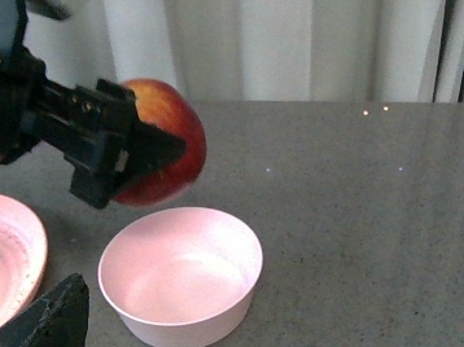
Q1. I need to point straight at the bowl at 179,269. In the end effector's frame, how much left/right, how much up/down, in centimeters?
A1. left: 7.6 cm and down: 21.9 cm

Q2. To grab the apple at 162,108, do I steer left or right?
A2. left

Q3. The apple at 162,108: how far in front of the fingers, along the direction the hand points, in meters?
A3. 0.230 m

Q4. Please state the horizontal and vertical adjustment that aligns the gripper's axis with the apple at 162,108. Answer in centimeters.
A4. left: 7.1 cm and down: 5.9 cm

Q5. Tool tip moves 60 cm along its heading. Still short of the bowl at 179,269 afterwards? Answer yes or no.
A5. no

